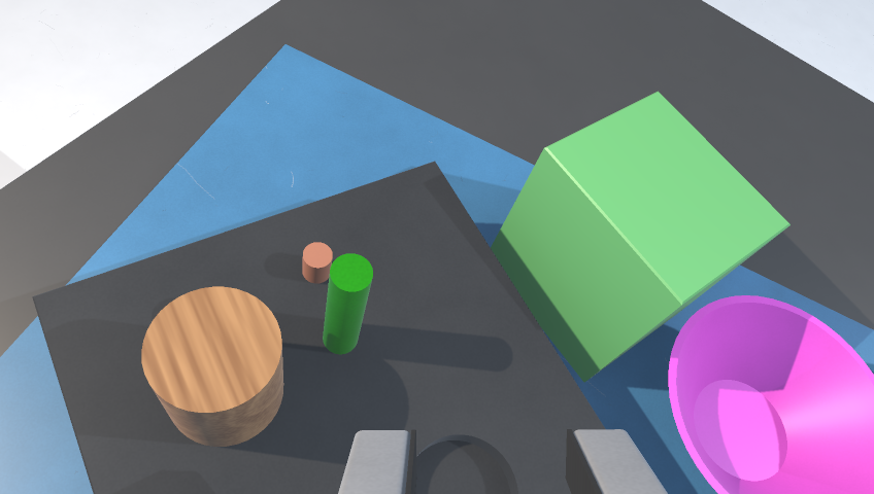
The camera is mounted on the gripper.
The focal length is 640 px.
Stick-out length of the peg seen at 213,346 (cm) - 3.6 cm
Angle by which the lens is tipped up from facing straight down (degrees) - 32°
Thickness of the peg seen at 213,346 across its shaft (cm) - 3.3 cm
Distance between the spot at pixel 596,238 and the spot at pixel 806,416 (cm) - 12.7 cm
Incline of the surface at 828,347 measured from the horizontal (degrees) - 54°
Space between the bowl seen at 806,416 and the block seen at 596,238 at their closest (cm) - 0.4 cm
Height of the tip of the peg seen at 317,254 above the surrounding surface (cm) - 1.1 cm
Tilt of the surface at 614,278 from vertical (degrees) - 0°
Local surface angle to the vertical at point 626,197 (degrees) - 90°
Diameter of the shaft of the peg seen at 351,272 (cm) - 1.1 cm
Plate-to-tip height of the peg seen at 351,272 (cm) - 4.6 cm
